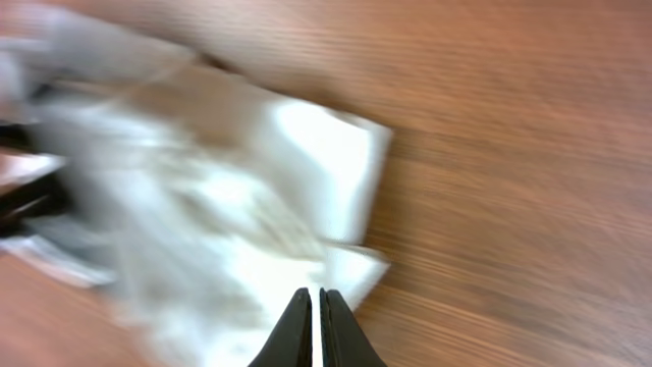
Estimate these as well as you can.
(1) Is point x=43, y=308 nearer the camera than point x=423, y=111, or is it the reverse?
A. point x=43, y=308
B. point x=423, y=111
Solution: B. point x=423, y=111
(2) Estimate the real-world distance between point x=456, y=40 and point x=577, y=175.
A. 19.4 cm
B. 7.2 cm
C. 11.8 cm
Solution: B. 7.2 cm
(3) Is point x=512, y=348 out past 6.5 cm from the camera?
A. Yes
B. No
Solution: A. Yes
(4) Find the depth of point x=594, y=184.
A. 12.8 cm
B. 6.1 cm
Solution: A. 12.8 cm
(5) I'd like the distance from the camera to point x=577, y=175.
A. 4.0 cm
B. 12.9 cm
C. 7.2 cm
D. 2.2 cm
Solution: B. 12.9 cm
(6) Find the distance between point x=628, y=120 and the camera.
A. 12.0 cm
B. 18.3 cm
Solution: A. 12.0 cm
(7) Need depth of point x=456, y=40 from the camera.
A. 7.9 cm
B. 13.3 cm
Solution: B. 13.3 cm
